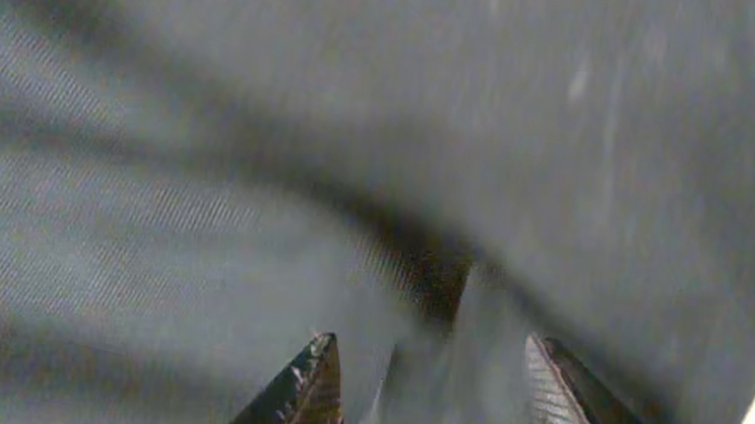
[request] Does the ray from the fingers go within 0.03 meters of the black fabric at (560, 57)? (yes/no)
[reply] no
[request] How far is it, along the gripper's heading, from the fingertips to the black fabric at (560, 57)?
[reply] about 0.05 meters
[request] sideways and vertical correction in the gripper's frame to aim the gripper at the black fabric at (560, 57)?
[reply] 0.03 meters right; 0.04 meters up
